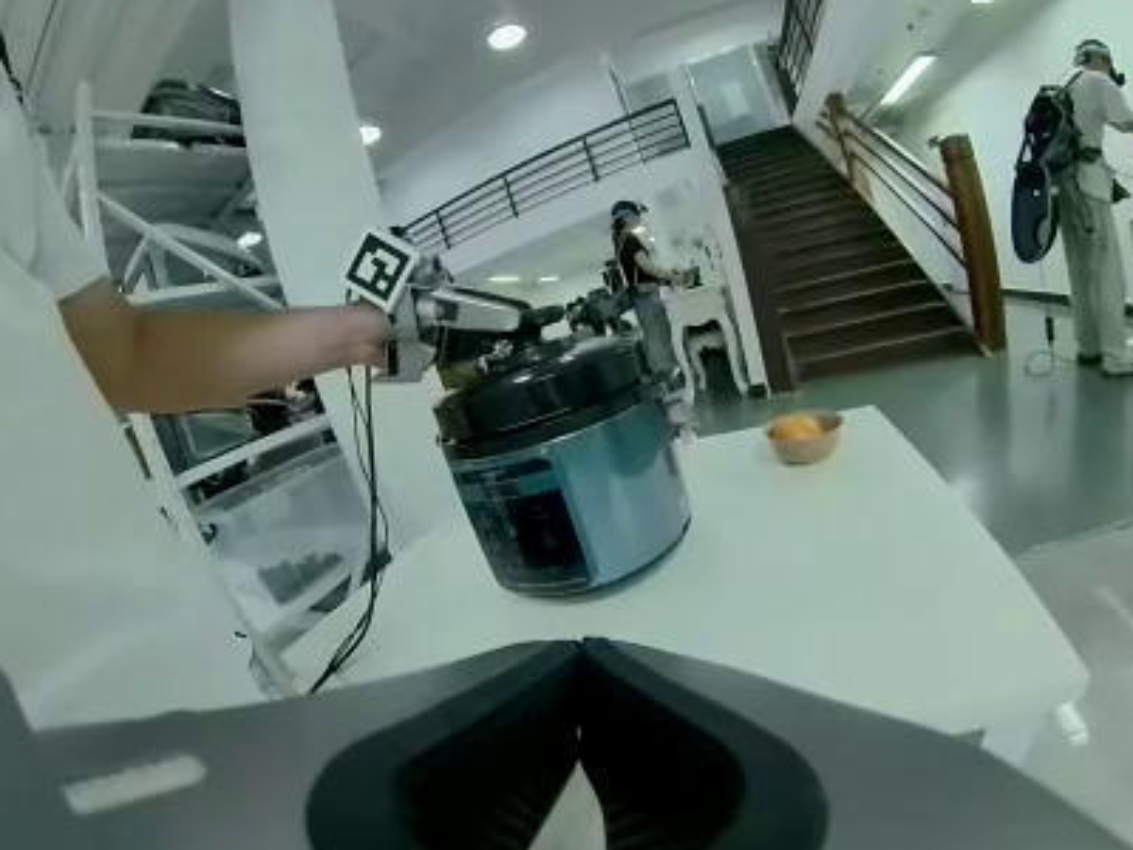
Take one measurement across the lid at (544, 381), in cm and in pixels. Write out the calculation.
Actual size ≈ 20.9 cm
Endpoints: (438, 413), (642, 353)
Apparent size = √((642 − 438)² + (413 − 353)²) = 213 px
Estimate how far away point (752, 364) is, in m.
2.567
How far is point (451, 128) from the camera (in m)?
6.050
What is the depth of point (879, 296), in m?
2.620
